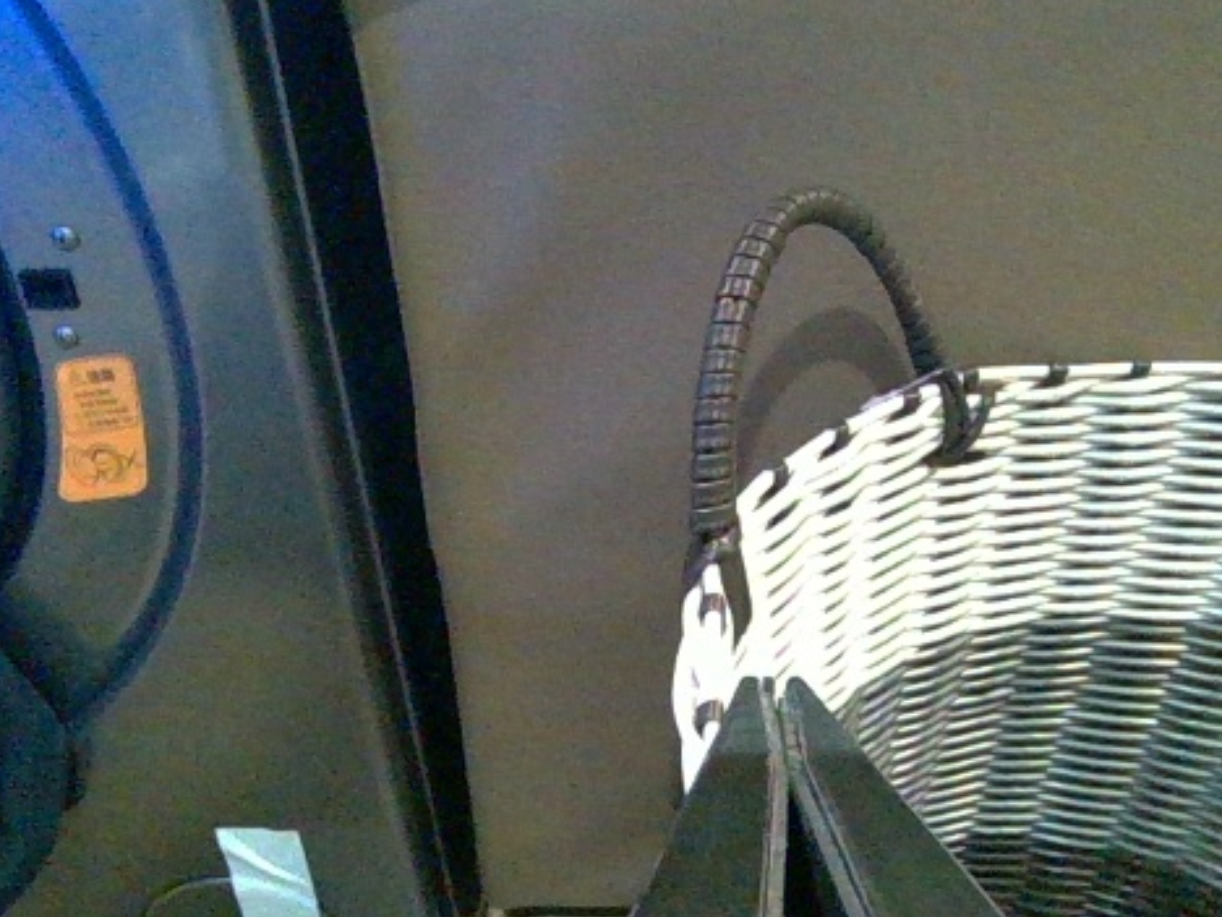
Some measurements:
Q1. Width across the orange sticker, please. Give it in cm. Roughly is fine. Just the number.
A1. 4

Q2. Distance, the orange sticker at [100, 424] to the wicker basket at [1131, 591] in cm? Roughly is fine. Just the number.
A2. 43

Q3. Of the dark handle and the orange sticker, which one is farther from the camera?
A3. orange sticker

